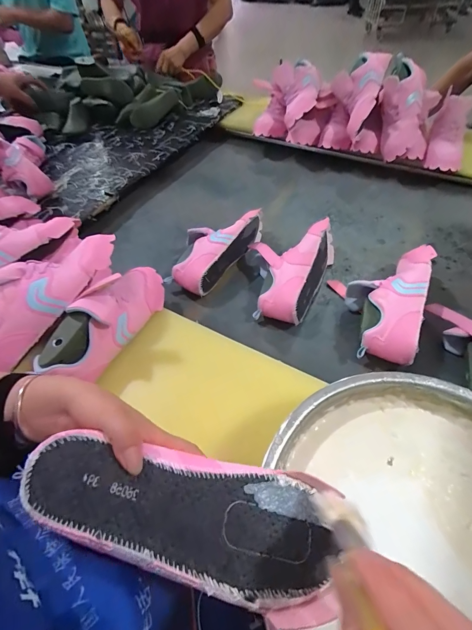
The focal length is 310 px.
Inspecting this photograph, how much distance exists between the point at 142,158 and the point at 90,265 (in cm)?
57.7

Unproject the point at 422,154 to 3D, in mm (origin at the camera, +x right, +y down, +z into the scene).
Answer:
(515, -442, 848)

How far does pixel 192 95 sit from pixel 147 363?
1026 millimetres

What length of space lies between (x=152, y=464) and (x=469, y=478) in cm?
35.0

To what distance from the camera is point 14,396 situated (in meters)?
0.307

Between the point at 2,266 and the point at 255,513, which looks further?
the point at 2,266

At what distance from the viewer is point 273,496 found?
0.251 meters

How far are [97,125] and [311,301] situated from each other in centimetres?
95.8

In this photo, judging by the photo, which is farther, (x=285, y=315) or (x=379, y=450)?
(x=285, y=315)

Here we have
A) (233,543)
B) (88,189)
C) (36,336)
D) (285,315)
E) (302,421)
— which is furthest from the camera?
(88,189)

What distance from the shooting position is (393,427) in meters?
0.385

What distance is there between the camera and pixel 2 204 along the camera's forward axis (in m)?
0.631

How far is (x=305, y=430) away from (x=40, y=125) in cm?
122.6

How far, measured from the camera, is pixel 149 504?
0.234m

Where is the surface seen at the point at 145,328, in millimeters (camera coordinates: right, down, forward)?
(-164, 25, 560)

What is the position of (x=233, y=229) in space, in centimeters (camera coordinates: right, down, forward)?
(-0.6, -18.6, 66.8)

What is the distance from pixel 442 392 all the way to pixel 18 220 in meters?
0.833

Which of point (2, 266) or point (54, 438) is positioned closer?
point (54, 438)

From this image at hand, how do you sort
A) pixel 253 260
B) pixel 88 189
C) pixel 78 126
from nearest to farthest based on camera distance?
pixel 253 260 < pixel 88 189 < pixel 78 126

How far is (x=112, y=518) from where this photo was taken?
0.737 feet

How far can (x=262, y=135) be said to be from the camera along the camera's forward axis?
94.5 centimetres

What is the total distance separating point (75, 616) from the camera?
0.217 meters

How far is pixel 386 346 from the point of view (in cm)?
51.0
